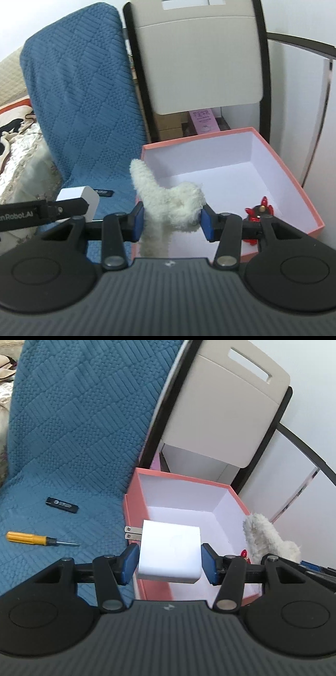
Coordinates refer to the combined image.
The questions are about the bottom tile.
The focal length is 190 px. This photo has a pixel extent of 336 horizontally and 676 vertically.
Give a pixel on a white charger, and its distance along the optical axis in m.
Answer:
(170, 553), 0.137 m

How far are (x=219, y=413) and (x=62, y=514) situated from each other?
0.470 meters

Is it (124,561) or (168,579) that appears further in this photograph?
(168,579)

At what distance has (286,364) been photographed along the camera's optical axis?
44.8cm

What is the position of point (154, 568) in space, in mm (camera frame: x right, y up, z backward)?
(-9, -43, -129)

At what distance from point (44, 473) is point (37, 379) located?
0.257 metres

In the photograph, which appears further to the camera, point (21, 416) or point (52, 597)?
point (21, 416)

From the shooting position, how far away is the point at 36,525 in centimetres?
36.9

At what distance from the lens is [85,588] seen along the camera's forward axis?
32.6 cm

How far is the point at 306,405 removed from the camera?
1.385ft

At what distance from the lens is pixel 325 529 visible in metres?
0.395

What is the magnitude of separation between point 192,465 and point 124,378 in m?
0.764

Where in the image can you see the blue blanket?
(80, 431)

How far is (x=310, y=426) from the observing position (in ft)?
1.400

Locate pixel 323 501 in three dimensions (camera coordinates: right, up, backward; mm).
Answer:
(433, 13, -404)

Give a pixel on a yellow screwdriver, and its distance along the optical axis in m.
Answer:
[38, 540], 0.335 m

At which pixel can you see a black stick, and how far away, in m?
(62, 504), 0.435 m

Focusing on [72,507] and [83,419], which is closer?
[83,419]

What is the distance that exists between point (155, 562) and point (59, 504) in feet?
1.323

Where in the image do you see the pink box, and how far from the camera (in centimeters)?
(134, 495), 44.8 centimeters

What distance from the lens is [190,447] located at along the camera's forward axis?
19.39 inches

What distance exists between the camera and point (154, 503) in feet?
1.824
